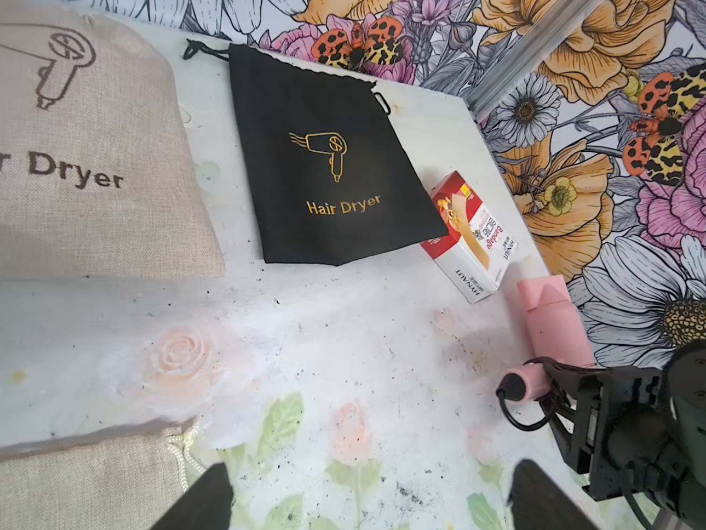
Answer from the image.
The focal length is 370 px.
**If the camera fired its flash, would the beige pouch @ (28, 164) catch more of that light than the black pouch @ (342, 205)?**
Yes

**If the black pouch @ (342, 205) is going to bump into the beige pouch @ (28, 164) by moving sideways, it has to move which way in the picture, right or left?**
Left

**Suppose the beige pouch @ (28, 164) and the pink hair dryer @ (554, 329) were aligned directly in front of the lens, one behind the other. Which would be hidden, the pink hair dryer or the beige pouch @ (28, 164)?**
The pink hair dryer

**With x increasing to the right across the image, is the x-coordinate of the pink hair dryer greater than that of the beige pouch @ (28, 164)?**
Yes

**In image coordinates where x increases rightward, what sign, positive or negative, does the horizontal displacement from the black pouch @ (342, 205) to the pink hair dryer have?**
Positive

